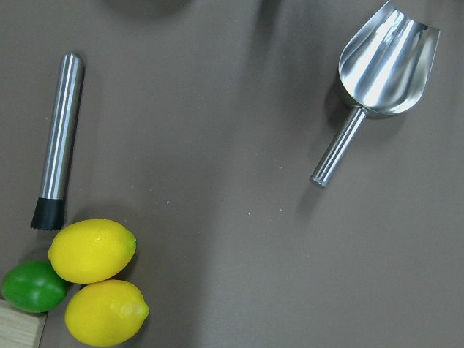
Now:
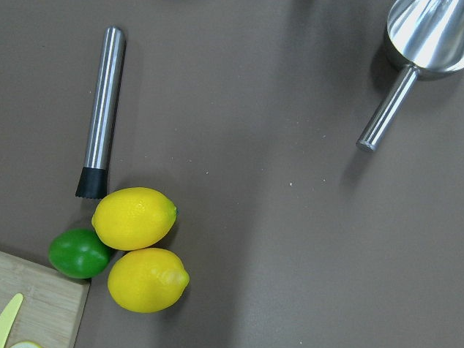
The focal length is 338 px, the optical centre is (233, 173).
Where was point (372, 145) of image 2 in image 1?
[323, 182]
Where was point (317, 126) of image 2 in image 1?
[274, 157]
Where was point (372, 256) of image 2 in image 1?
[325, 282]
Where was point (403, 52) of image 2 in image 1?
[353, 93]
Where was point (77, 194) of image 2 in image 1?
[32, 226]
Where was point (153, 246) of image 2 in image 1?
[112, 278]
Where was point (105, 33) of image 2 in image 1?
[63, 60]
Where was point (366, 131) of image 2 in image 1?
[319, 168]
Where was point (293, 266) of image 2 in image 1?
[252, 293]
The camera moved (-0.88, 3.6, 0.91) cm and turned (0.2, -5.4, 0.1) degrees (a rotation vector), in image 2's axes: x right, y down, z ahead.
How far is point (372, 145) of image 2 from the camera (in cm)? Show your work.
Same point in image 1: (323, 182)
Lens distortion: small
Corrected for the turn = (323, 182) rotated by (-0.2, 5.4, -0.1) degrees = (358, 183)
Disparity in y = 183 − 145 = 38 px
Pixels from centre = 183 − 173 = 10 px
Depth = (focal length × move down − pixels from centre × move ahead) ÷ disparity = (338 × 3.6 − 10 × 0.91) ÷ 38 = (1216.8 − 9.1) ÷ 38 = 1207.7 ÷ 38 = 31.8 cm
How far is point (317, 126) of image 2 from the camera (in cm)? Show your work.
Same point in image 1: (274, 157)
Lens distortion: small
Corrected for the turn = (274, 157) rotated by (-0.2, 5.4, -0.1) degrees = (307, 158)
Disparity in y = 158 − 126 = 32 px
Pixels from centre = 158 − 173 = -15 px
Depth = (focal length × move down − pixels from centre × move ahead) ÷ disparity = (338 × 3.6 − (-15) × 0.91) ÷ 32 = (1216.8 − (-13.65)) ÷ 32 = 1230.45 ÷ 32 = 38.5 cm
